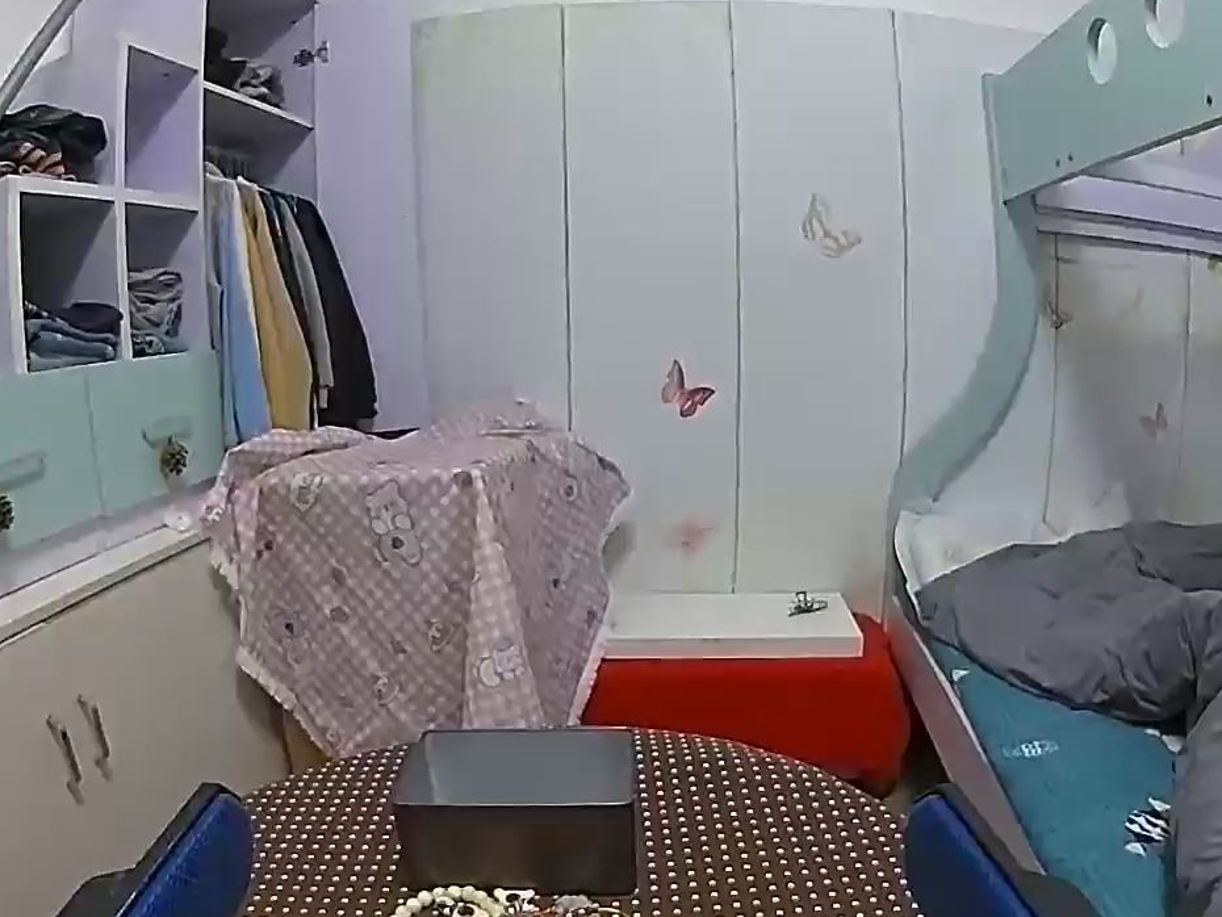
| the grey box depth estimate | 44.7 cm |
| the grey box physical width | 13.8 cm |
